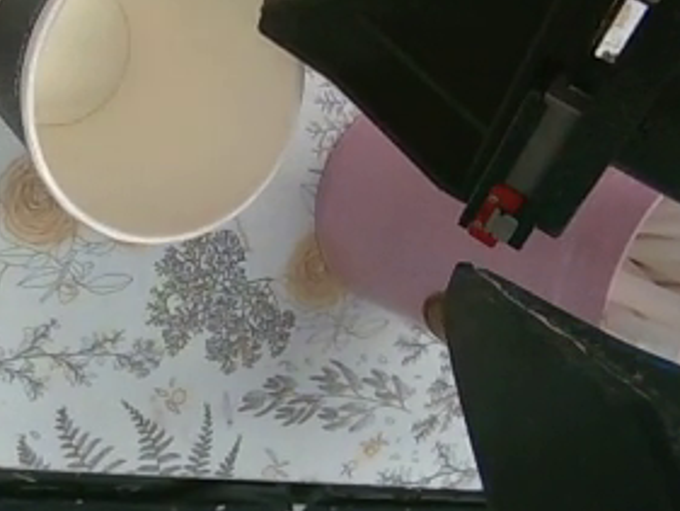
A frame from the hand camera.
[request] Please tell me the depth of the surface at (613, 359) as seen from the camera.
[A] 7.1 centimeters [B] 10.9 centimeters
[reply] B
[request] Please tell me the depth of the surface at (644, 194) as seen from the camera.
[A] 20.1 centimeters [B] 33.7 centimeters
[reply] B
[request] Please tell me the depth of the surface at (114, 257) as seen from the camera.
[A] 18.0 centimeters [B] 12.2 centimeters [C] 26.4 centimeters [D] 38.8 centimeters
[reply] D
